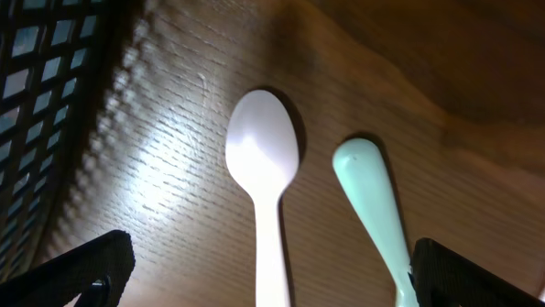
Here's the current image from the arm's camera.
Could you estimate how far the point at x=127, y=70 is from the camera? Reply in plain English.
Around 5.1in.
Estimate how far the point at x=88, y=210 lies from the point at x=492, y=29 in the physical scene. Reply in plain English.
Roughly 8.4in in a straight line.
Give me the range from the camera to the point at x=88, y=210. Reply in plain English.
6.5in or so.
How far into the scene is the point at x=534, y=71, counting from the camera? Reply in plain English.
The point at x=534, y=71 sits about 5.0in away.
